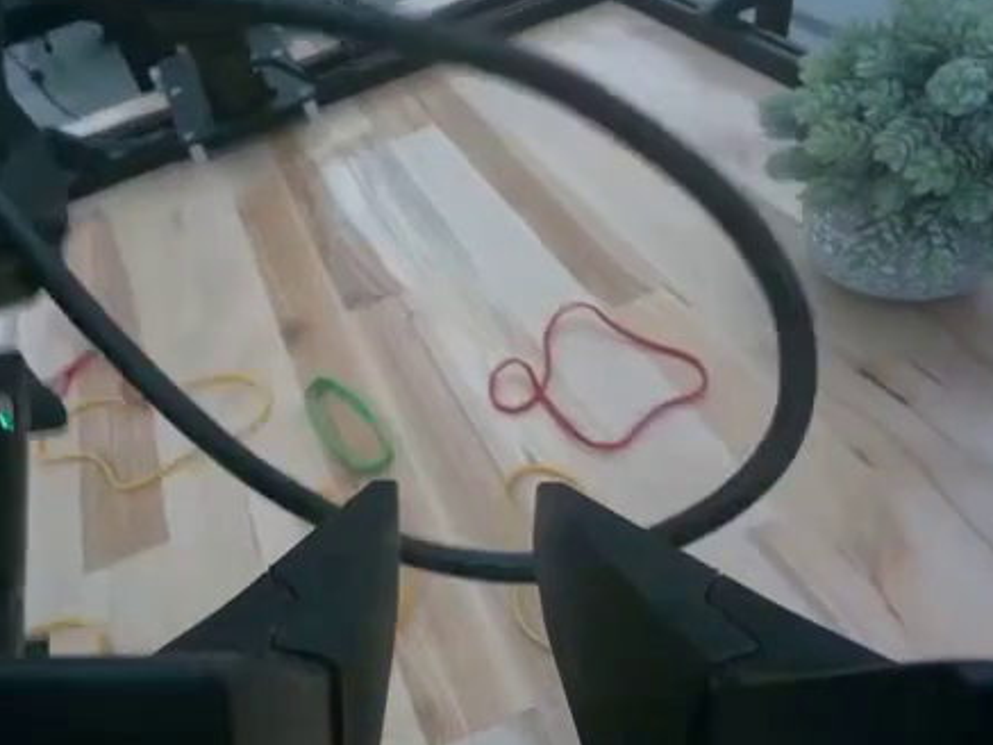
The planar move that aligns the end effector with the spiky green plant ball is 206 millimeters right and 51 millimeters up.
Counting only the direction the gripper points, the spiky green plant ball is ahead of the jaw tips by 211 millimeters.
